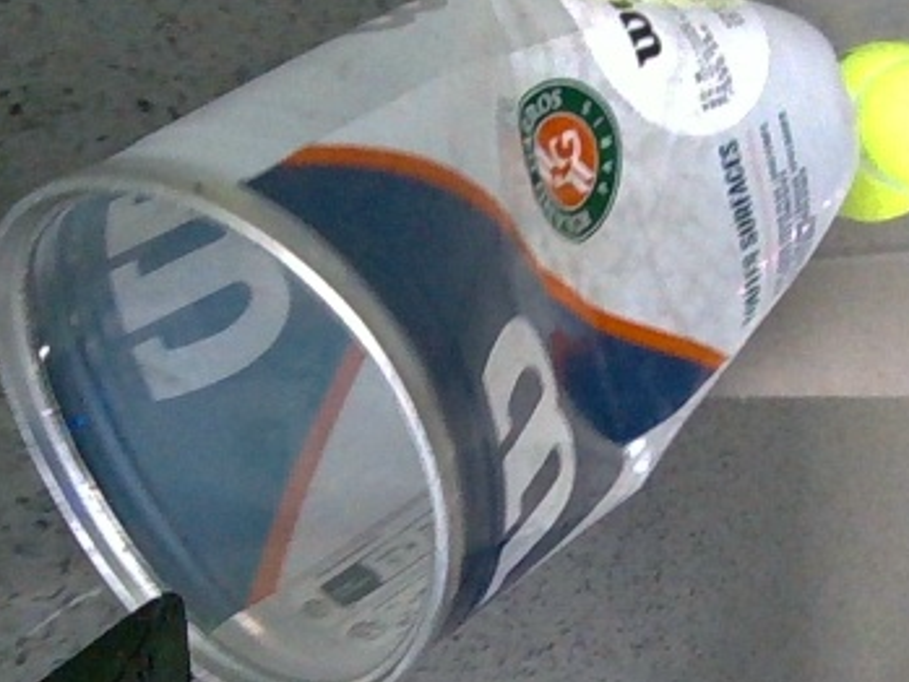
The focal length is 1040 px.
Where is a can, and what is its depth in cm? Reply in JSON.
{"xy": [363, 331], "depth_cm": 11.1}
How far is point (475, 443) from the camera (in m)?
0.124
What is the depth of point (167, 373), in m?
0.151
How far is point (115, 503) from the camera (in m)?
0.152
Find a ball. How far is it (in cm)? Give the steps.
Pixel: (907, 89)
Endpoints: (906, 42), (906, 212)
Span in the image = 212 - 42 = 170 px
Actual span ≈ 6.2 cm
Distance from the camera = focal length × actual span / span in the image = 1040 × 6.2 / 170 = 37.9 cm
